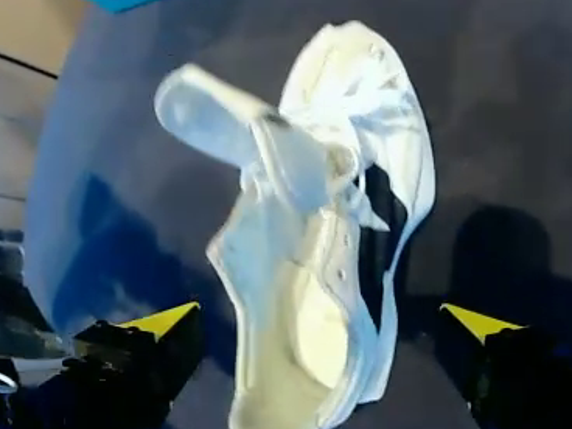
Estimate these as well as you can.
* **the point at (414, 401) range from camera:** 8.4 in
* **the point at (184, 181) range from camera:** 13.5 in
* **the point at (532, 249) range from camera:** 7.2 in
* **the point at (306, 39) range from camera:** 11.0 in
* **the point at (501, 170) range from camera:** 7.7 in
* **the point at (465, 160) range from camera:** 8.3 in
* **the point at (481, 6) depth (from camera):** 7.9 in
